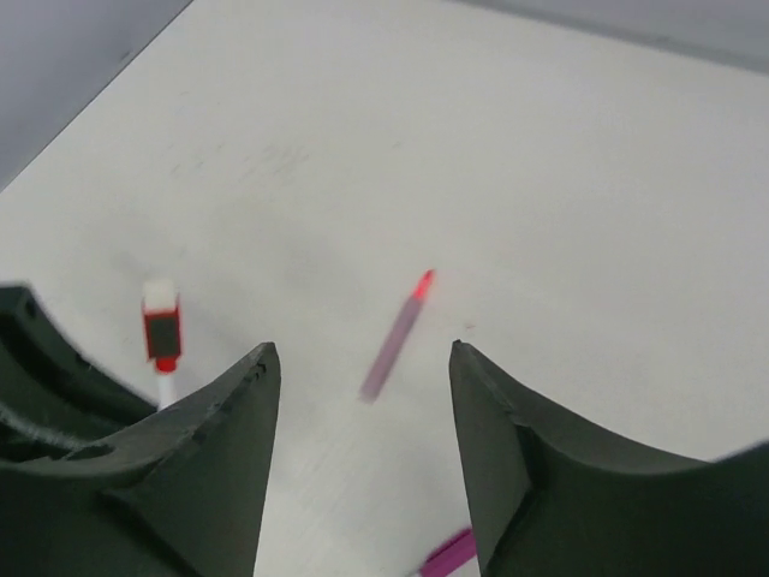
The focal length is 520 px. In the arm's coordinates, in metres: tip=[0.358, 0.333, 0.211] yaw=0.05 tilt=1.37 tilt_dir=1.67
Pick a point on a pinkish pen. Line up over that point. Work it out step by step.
Pinkish pen: pixel (386, 360)
Going straight down, the gripper lands at: (440, 468)
Error right in the image ≈ -0.032 m
Error up in the image ≈ 0.071 m
Image right, in the arm's axes = (cos(yaw), sin(yaw)) = (cos(0.05), sin(0.05)) = (0.999, 0.050)
Image up, in the arm's axes = (-sin(yaw), cos(yaw)) = (-0.050, 0.999)
Move = error right × image right + error up × image up = -0.032 × (0.999, 0.050) + 0.071 × (-0.050, 0.999) = (-0.036, 0.069) m
Target = tip + move = (0.358, 0.333) + (-0.036, 0.069) = (0.322, 0.402) m
Length of the move = √((-0.036)² + 0.069²) = 0.078 m
Lined up to begin with (within 0.02 m)? 0.078 ≥ 0.02, so no
